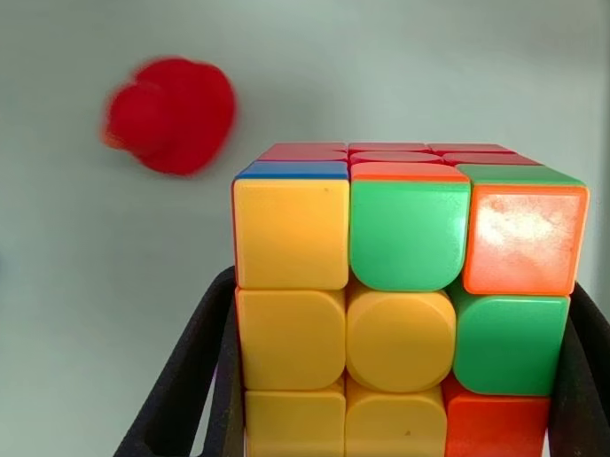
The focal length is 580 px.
**Question:** Jaw opening for the puzzle cube?
[1] 0.037m [2] 0.020m
**Answer:** [2] 0.020m

**Question:** please estimate depth for the puzzle cube
[1] 0.106m [2] 0.225m
**Answer:** [1] 0.106m

